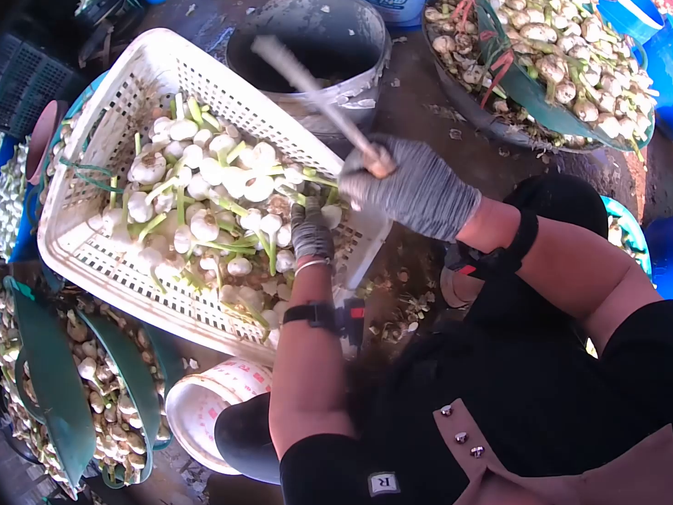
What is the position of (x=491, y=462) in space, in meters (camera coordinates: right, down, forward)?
(0.105, 0.151, 0.137)

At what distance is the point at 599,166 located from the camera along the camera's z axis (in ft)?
1.982

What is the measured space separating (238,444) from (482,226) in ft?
1.332

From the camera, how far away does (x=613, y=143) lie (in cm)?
30.1

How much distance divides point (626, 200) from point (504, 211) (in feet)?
3.107

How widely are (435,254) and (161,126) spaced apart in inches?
27.02

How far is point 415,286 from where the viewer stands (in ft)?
2.220

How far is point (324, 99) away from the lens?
0.382 metres

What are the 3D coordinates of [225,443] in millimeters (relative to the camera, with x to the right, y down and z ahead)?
(-169, 267, 314)

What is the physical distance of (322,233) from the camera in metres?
0.516

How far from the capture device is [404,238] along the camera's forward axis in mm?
671

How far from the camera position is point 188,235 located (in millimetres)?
451

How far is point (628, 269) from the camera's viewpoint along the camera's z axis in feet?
0.616

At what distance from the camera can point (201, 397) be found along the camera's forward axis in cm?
48.5

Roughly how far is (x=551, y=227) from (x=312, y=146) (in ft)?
1.125

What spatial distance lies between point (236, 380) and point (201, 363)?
0.846 ft

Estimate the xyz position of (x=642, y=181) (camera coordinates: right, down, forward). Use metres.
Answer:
(1.112, -0.287, 0.541)
